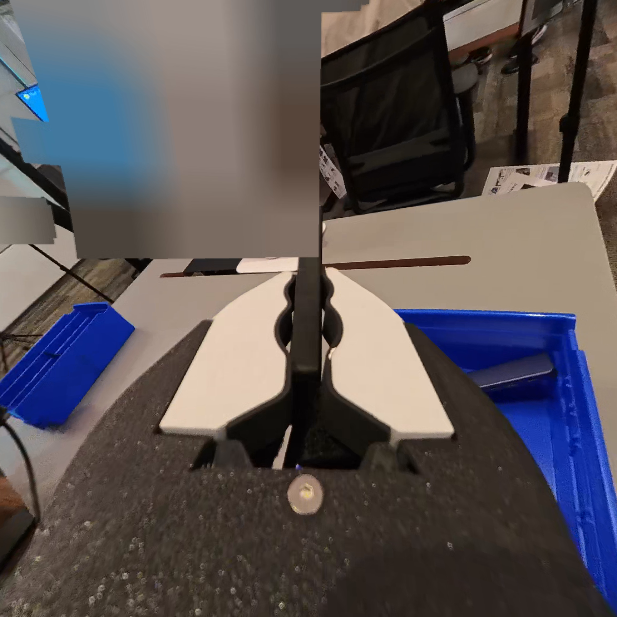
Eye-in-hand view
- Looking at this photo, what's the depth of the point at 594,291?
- 34.7 cm
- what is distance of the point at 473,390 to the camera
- 7.4 cm
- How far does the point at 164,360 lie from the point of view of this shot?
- 8.0 cm
